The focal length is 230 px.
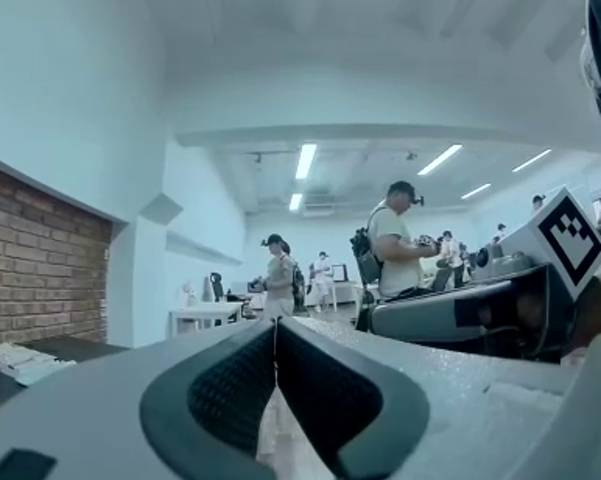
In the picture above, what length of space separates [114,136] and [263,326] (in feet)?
5.102

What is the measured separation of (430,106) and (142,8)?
247.8 cm

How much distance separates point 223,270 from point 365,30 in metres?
4.120

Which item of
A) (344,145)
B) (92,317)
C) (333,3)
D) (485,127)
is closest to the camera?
(92,317)

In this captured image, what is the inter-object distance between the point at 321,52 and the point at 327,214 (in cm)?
353.4

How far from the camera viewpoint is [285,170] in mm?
3940

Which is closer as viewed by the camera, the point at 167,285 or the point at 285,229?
the point at 167,285

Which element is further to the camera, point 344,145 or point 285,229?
point 285,229

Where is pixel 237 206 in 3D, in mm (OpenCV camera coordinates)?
(-1280, -664, 4626)

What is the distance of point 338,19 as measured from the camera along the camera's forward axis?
1625 mm

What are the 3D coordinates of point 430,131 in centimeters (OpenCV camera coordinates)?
(112.2, -87.1, 173.5)

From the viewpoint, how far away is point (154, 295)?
1.473 m

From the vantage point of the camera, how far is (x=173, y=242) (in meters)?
2.235

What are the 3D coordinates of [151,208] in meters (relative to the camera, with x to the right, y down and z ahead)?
(-0.979, -0.185, 1.367)

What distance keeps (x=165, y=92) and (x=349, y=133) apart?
5.119 ft

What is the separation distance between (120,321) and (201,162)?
2.101 meters

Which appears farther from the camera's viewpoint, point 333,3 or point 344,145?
point 344,145

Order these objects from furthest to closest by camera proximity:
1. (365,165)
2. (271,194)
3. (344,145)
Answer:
(271,194) > (365,165) > (344,145)

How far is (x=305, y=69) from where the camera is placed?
1.617 m

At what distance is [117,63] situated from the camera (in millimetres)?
926

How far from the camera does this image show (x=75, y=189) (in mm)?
804

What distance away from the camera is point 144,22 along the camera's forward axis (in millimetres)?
1072

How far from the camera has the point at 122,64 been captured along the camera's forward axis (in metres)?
0.974
